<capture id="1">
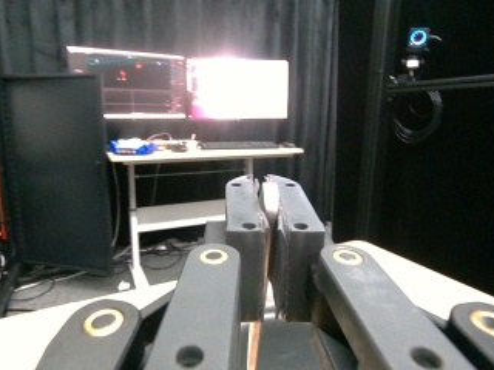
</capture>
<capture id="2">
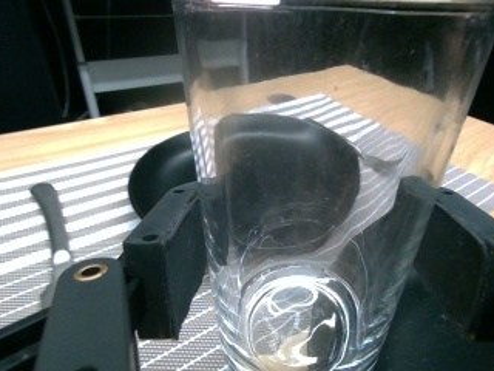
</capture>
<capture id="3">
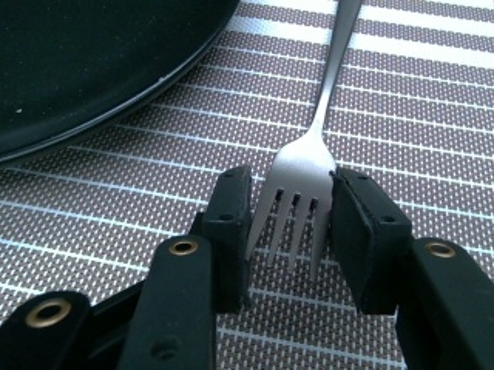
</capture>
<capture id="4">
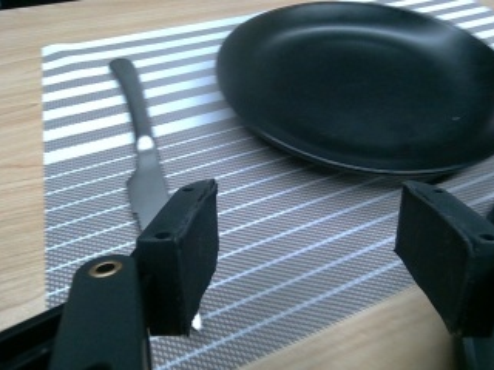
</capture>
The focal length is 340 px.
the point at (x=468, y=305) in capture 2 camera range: 0.06 metres.
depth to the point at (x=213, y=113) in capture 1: 1.94 metres.
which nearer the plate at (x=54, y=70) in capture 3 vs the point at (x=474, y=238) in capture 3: The point at (x=474, y=238) in capture 3.
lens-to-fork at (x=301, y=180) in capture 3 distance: 0.10 metres.
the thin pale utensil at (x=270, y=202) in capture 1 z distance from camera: 0.10 metres.
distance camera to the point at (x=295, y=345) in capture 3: 0.09 metres.
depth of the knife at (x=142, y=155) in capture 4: 0.21 metres.
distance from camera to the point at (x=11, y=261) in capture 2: 0.25 metres.
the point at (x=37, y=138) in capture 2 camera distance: 0.41 metres.
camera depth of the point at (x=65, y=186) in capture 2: 0.33 metres.
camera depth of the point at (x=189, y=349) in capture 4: 0.14 metres.
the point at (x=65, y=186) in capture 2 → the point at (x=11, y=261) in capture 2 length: 0.09 metres.
